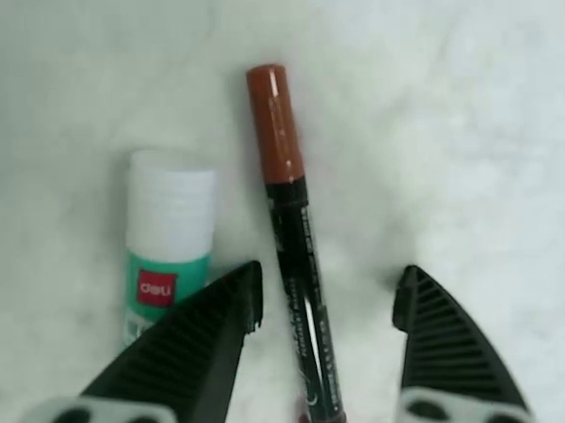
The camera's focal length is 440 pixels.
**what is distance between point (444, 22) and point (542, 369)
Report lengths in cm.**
12.4 centimeters

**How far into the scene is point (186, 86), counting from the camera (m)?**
0.118 meters

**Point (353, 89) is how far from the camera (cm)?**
12.1 centimeters

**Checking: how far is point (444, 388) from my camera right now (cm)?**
8.9 centimeters

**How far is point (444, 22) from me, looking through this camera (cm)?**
11.5 centimeters

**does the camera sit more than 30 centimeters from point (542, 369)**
No

